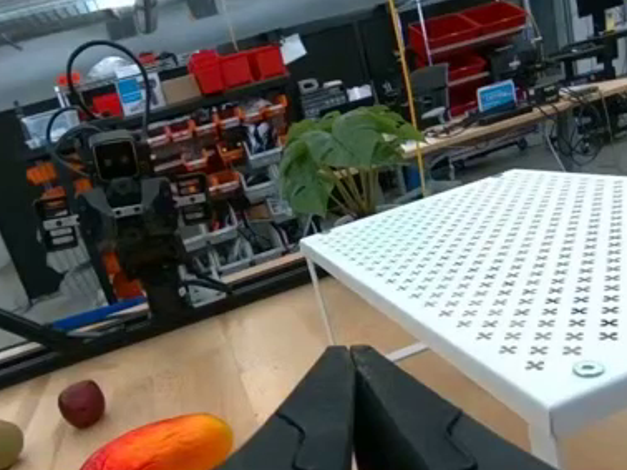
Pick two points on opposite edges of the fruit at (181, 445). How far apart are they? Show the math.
True span ≈ 9.4 cm
Edges: (103, 445), (231, 445)
Apparent span = 231 - 103 = 128 px
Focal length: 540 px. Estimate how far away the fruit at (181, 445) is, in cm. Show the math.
Distance = focal length · true span / apparent span = 540 · 9.4 / 128 = 39.7 cm
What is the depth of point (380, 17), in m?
4.797
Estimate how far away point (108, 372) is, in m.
0.672
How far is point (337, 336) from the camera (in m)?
0.588
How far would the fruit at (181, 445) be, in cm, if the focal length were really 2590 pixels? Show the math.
Distance = focal length · true span / apparent span = 2590 · 9.4 / 128 = 190.2 cm
